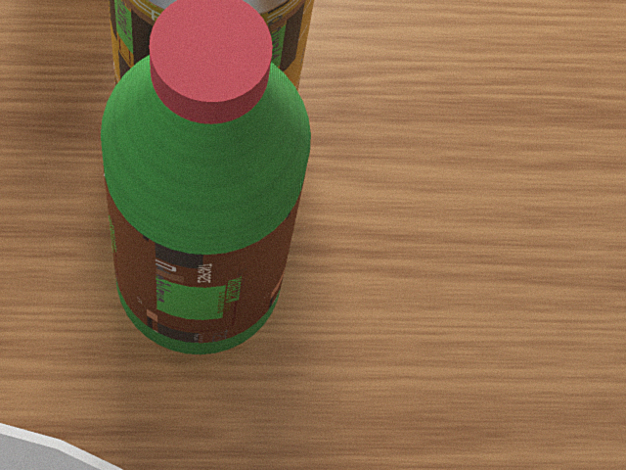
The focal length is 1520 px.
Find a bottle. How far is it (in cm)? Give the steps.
Position in the image: (203, 177)
Opposite edges: (105, 177), (304, 177)
Apparent size = 304 − 105 = 199 px
Real size ≈ 5.5 cm
Distance from the camera = focal length × real size / apparent size = 1520 × 5.5 / 199 = 42.0 cm
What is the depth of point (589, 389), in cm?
53.5
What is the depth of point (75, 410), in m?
0.516
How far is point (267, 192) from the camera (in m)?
0.410
